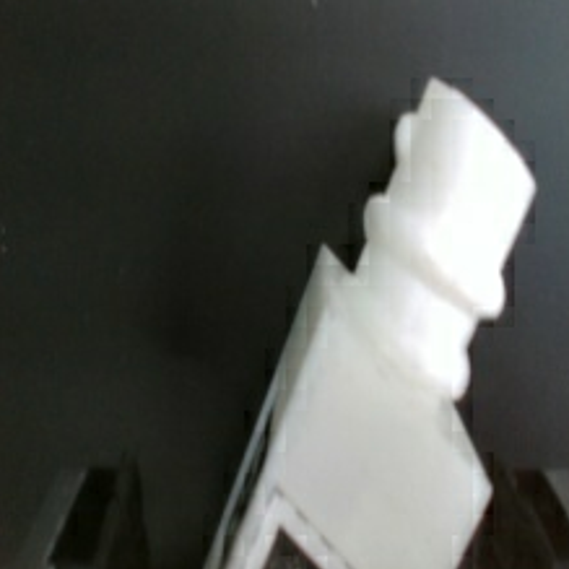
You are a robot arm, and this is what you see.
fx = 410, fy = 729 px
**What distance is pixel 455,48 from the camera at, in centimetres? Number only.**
8.4

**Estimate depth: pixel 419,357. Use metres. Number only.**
0.066

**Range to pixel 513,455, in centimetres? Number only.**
9.5

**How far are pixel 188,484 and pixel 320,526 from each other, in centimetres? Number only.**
4.5

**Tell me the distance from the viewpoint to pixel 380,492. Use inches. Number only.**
2.6

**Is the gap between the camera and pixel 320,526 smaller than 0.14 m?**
yes

